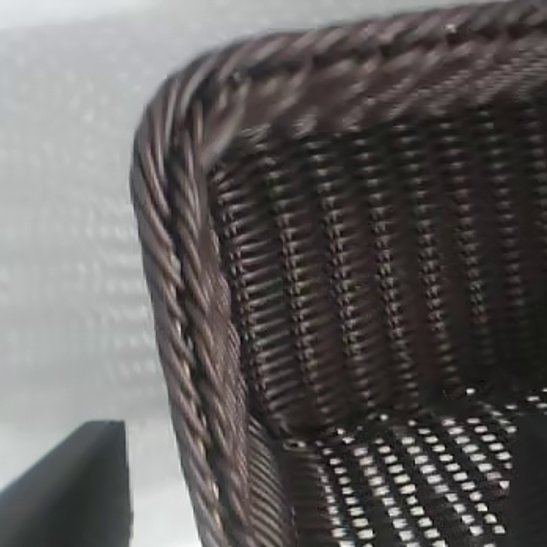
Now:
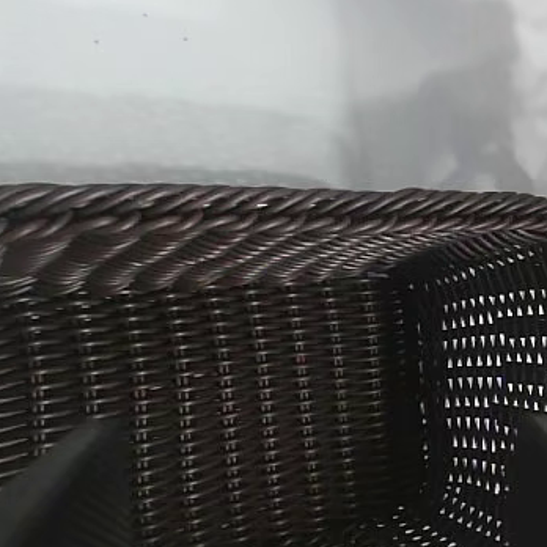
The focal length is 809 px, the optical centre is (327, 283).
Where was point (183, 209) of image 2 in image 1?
[427, 39]
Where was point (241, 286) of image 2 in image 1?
[473, 108]
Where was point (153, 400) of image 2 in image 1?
[394, 234]
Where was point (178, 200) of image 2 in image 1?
[421, 28]
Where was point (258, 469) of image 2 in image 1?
[503, 294]
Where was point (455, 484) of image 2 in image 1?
out of view
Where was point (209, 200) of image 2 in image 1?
[454, 22]
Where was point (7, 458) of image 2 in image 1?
[266, 297]
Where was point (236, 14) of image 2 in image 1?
out of view
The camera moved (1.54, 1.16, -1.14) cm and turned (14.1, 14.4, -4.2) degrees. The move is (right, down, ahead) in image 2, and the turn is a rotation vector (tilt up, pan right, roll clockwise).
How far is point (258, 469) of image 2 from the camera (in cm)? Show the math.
In image 1: (503, 294)
Lens distortion: small
Corrected for the turn = (503, 294) rotated by (-14.1, -14.4, 4.2) degrees = (290, 502)
Shift in y = 502 - 469 = 33 px
Pixels from centre = 502 - 283 = 219 px
Depth = (focal length · move down - pixels from centre · move ahead) / shift = (809 · 1.16 - 219 · (-1.14)) / 33 = (938.44 - (-249.66)) / 33 = 1188.1 / 33 = 36.0 cm
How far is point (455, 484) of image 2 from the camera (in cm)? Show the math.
In image 1: out of view, so can't triangulate
Estimated depth ≈ 39.8 cm
